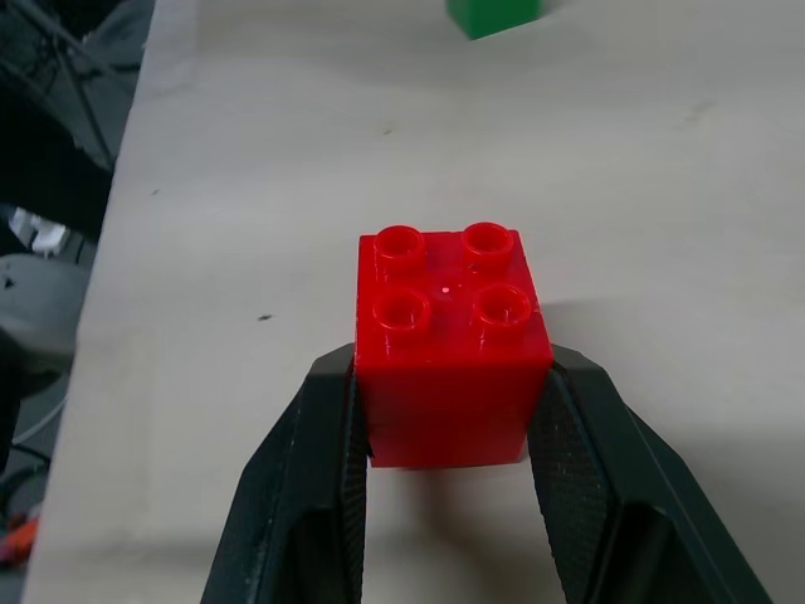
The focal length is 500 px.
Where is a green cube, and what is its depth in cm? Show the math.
Pixel: (496, 19)
Endpoints: (454, 19), (535, 19)
Span in the image = 535 - 454 = 81 px
Physical span ≈ 3.3 cm
Distance = focal length * physical span / span in the image = 500 * 3.3 / 81 = 20.4 cm
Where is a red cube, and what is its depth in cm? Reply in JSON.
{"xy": [454, 357], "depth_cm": 7.5}
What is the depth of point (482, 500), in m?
0.10
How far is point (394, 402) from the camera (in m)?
0.08
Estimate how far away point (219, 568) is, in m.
0.06
